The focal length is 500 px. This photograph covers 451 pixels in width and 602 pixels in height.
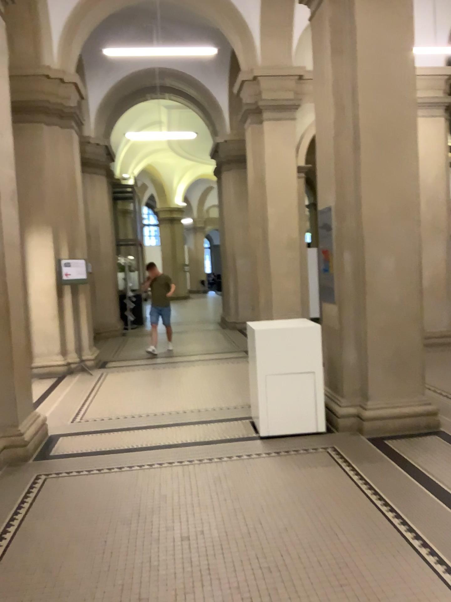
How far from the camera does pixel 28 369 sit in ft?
15.3

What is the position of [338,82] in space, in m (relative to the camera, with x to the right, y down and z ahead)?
(1.02, -1.97, 4.60)

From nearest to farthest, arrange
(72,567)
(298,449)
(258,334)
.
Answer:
(72,567) → (298,449) → (258,334)

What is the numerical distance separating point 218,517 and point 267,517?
306mm

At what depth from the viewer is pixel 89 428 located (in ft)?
15.3

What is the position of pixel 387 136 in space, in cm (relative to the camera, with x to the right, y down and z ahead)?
(142, -143, 444)

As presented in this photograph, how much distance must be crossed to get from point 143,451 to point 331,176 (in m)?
3.06

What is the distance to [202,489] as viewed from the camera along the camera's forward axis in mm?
3549

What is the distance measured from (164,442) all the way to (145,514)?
1282 millimetres

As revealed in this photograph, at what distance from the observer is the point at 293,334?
4504 millimetres

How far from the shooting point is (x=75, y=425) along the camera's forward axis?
4.71 meters

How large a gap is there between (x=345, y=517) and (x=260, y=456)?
3.77 feet

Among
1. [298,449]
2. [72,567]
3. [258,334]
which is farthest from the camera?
[258,334]

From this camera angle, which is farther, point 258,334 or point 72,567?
point 258,334

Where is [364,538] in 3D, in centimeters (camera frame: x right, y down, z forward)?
(77, 133, 281)

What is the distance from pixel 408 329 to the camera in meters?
4.57

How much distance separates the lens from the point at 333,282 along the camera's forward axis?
4.75m

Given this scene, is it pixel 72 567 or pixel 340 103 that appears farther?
pixel 340 103

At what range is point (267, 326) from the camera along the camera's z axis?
14.8 ft

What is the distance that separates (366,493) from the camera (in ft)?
11.0

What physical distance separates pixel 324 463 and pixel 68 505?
6.20ft

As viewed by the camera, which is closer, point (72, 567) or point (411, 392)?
point (72, 567)

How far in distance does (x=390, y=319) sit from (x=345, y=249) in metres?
0.75
